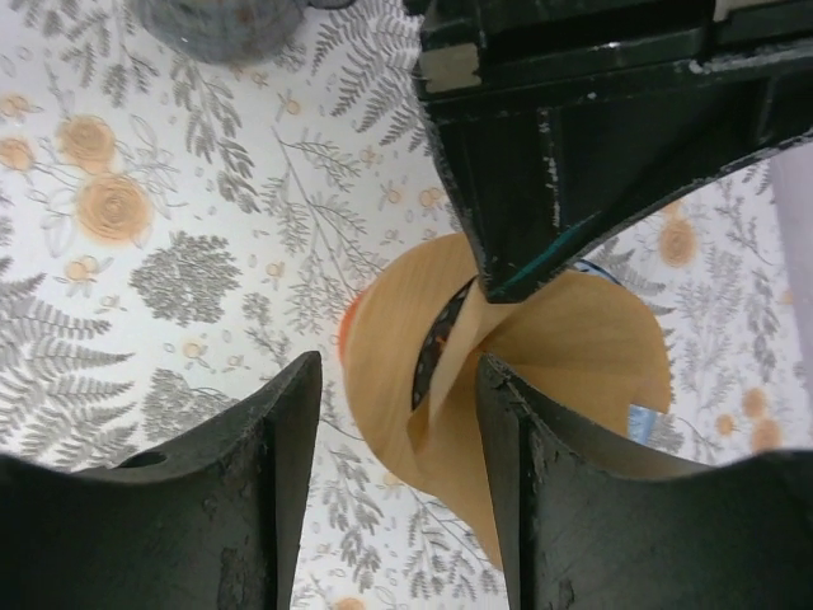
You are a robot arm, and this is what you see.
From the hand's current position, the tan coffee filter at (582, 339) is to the right.
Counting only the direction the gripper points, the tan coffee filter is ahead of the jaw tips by 0.6in.
